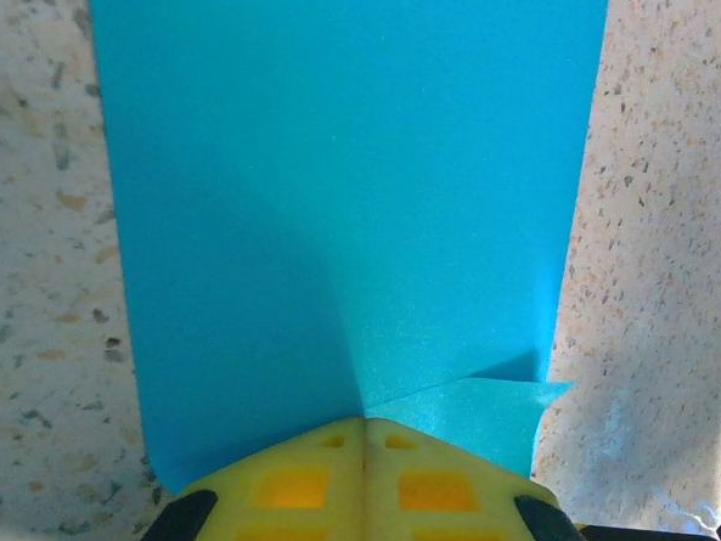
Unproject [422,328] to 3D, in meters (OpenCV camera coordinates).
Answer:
(0.013, 0.012, 0.099)

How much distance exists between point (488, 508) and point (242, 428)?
0.04 meters

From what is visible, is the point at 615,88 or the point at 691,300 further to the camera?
the point at 691,300

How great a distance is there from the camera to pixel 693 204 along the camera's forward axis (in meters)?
0.16

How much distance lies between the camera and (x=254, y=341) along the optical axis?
7.8 cm

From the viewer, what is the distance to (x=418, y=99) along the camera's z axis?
0.285 ft

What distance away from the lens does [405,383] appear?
0.10 meters

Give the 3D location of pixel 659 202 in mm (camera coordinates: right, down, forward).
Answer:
(94, -21, 148)

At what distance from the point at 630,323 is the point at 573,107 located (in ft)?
0.26

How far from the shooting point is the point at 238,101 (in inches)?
2.72

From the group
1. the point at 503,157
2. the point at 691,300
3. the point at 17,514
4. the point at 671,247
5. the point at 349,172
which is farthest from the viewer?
the point at 691,300

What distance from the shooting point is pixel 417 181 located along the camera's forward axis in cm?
9.1

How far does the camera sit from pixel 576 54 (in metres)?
0.11

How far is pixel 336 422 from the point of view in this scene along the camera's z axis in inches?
3.40

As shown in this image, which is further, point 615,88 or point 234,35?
point 615,88

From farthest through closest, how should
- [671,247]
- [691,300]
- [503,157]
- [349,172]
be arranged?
[691,300] → [671,247] → [503,157] → [349,172]

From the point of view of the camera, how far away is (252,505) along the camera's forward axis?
0.204 ft

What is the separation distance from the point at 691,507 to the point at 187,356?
0.946 feet

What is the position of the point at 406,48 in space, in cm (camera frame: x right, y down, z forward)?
(0.8, -3.9, 8.3)

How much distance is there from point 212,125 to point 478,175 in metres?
0.06

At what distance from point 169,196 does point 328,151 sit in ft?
0.09

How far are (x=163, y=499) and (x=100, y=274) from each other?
37mm

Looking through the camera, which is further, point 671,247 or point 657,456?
point 657,456
